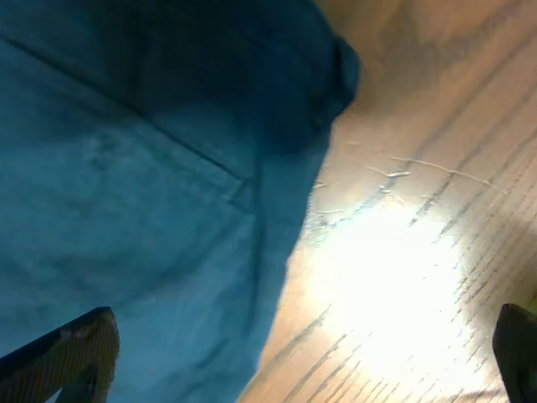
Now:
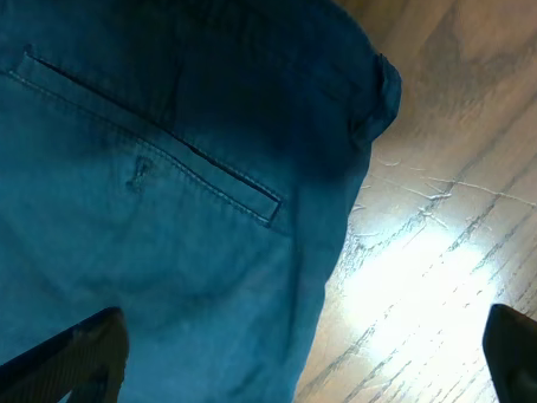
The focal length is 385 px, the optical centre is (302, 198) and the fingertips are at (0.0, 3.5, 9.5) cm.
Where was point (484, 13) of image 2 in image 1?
out of view
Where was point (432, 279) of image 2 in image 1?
[391, 252]
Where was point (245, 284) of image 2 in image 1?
[209, 260]
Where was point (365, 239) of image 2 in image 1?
[327, 216]
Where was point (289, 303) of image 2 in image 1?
[252, 277]
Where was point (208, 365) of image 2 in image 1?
[174, 340]
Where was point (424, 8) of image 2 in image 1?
out of view
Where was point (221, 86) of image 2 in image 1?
[185, 65]
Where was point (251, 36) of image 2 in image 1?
[214, 14]
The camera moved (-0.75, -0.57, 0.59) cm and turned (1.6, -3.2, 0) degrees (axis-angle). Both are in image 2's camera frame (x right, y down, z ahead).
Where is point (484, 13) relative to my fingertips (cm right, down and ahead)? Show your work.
Match in image 1: out of view, so can't triangulate
Depth by eye ~ 16.7 cm
Right of the camera = (x - centre x) * depth / focal length = (484 - 302) * 16.7 / 385 = 7.9 cm
Down from the camera = (y - centre y) * depth / focal length = (13 - 198) * 16.7 / 385 = -8.0 cm
From the fingertips = (right, down, depth) - fingertips = (7.9, -8.0, 16.7) - (0.0, 3.5, 9.5) = (7.9, -11.5, 7.2) cm
Between the fingers? no
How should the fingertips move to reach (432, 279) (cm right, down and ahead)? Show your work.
Match in image 1: (391, 252)
Lens distortion: small
Without the rotation = (391, 252) rotated by (-1.6, 3.2, 0) degrees = (414, 264)
Parallax in x = 414 - 432 = -18 px
Pixels from centre = 414 - 302 = 112 px
Depth = (focal length * move right - pixels from centre * move ahead) / parallax = (385 * (-0.75) - 112 * 0.59) / (-18) = (-288.75 - 66.08) / (-18) = -354.83 / (-18) = 19.7 cm
Right of the camera = (x - centre x) * depth / focal length = (432 - 302) * 19.7 / 385 = 6.7 cm
Down from the camera = (y - centre y) * depth / focal length = (279 - 198) * 19.7 / 385 = 4.1 cm
From the fingertips = (right, down, depth) - fingertips = (6.7, 4.1, 19.7) - (0.0, 3.5, 9.5) = (6.7, 0.6, 10.2) cm
Between the fingers? no
